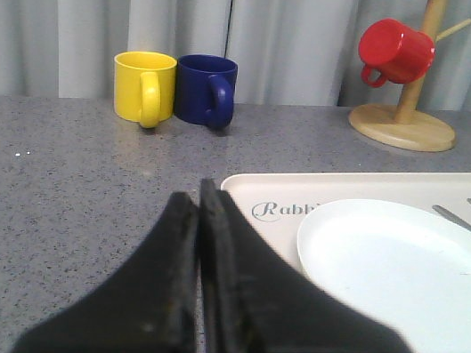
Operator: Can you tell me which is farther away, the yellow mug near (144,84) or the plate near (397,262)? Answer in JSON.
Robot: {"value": "yellow mug"}
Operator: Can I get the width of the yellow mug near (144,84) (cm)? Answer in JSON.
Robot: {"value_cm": 8.4}
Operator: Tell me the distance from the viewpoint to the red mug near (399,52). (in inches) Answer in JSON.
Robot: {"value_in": 21.8}
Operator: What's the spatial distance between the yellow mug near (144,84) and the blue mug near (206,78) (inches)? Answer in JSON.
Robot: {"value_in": 3.3}
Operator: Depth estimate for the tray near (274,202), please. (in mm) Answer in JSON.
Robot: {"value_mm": 457}
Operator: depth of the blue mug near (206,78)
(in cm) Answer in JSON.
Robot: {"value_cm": 59.0}
